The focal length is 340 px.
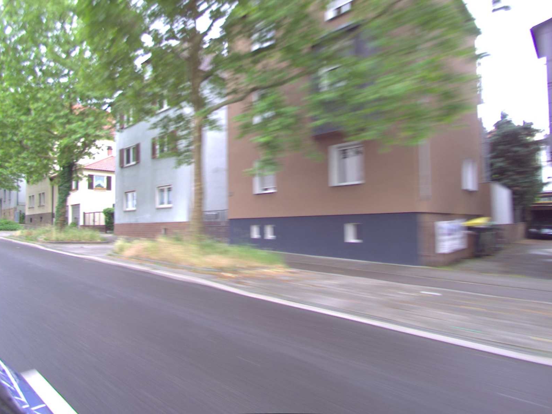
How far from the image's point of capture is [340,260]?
12182mm

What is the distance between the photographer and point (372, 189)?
11.8 metres

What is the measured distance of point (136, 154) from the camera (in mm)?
24016

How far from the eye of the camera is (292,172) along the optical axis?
46.9ft

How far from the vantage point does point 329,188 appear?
1299 cm

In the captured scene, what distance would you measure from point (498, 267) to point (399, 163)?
4637 millimetres

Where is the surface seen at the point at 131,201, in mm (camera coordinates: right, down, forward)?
(-10201, -339, 24586)

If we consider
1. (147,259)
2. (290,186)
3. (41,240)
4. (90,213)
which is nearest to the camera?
(147,259)

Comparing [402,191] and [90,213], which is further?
[90,213]

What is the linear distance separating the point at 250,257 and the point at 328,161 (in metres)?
5.70

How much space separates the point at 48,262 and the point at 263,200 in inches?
321

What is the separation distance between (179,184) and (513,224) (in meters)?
20.3

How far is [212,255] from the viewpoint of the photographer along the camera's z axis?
28.7 feet

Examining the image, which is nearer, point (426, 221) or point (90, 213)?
point (426, 221)

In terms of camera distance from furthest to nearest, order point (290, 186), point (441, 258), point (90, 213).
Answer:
point (90, 213) > point (290, 186) > point (441, 258)

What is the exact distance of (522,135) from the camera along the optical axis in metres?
20.5

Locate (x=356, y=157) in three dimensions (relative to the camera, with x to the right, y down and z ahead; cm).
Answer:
(307, -183, 1311)

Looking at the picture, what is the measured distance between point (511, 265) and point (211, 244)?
32.7ft

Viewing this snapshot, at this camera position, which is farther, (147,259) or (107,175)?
(107,175)

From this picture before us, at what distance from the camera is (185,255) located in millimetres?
8585

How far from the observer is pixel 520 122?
20871 millimetres

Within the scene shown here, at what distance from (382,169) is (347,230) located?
2449mm

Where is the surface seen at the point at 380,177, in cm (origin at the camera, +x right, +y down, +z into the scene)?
(354, -97, 1162)
